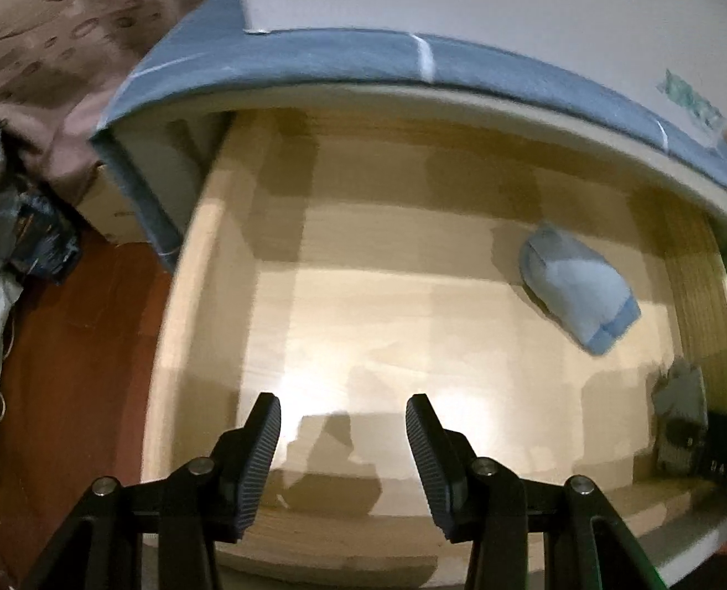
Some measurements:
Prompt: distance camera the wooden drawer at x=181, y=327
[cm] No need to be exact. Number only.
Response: 13

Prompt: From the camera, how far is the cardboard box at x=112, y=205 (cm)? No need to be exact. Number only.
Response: 45

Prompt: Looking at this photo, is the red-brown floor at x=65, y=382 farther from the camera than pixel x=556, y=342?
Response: Yes.

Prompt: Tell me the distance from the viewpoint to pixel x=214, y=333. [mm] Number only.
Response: 157

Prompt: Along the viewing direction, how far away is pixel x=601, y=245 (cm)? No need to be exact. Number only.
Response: 26

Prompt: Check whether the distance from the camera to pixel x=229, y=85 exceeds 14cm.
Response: No.

